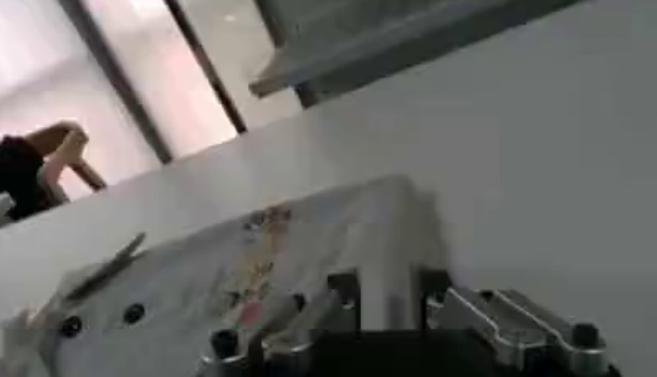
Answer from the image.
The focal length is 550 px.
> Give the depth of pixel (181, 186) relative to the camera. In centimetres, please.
61.6
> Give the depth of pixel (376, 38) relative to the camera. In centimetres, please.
110.9
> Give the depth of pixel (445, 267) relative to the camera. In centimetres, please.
28.7
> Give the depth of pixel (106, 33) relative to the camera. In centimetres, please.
190.1
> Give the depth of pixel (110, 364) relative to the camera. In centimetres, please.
33.9
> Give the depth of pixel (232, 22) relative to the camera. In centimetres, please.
175.7
